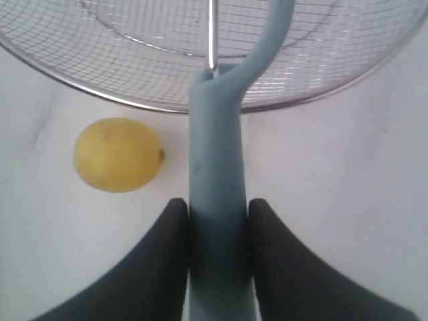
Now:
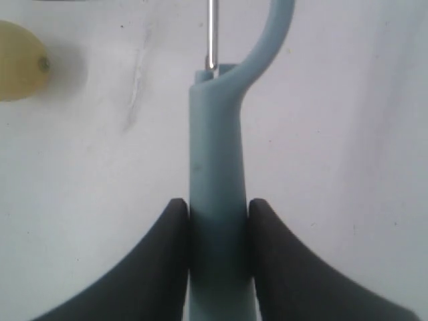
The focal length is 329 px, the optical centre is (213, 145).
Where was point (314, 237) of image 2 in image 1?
[410, 298]
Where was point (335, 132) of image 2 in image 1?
[425, 204]
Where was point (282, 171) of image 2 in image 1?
[378, 241]
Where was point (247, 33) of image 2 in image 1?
[338, 118]
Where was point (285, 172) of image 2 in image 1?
[381, 242]
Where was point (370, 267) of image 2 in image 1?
out of view
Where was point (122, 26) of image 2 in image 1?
hidden
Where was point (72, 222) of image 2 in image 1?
hidden
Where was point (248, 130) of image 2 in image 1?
[343, 205]
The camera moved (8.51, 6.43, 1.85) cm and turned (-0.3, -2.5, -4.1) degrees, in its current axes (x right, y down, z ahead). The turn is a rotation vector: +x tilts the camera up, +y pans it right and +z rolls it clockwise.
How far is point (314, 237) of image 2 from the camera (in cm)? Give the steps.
In image 1: (410, 298)
Lens distortion: small
Corrected for the turn = (410, 298) rotated by (0.3, 2.5, 4.1) degrees = (418, 315)
Parallax in x = 418 − 314 = 104 px
Pixels from centre = 418 − 213 = 205 px
Depth = (focal length × move right − pixels from centre × move ahead) / parallax = (329 × 8.51 − 205 × 1.85) / 104 = (2799.79 − 379.25) / 104 = 2420.54 / 104 = 23.3 cm
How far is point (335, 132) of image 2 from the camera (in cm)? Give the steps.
In image 1: (425, 204)
Lens distortion: small
Corrected for the turn = (425, 204) rotated by (0.3, 2.5, 4.1) degrees = (441, 220)
Parallax in x = 441 − 335 = 106 px
Pixels from centre = 441 − 213 = 228 px
Depth = (focal length × move right − pixels from centre × move ahead) / parallax = (329 × 8.51 − 228 × 1.85) / 106 = (2799.79 − 421.8) / 106 = 2377.99 / 106 = 22.4 cm
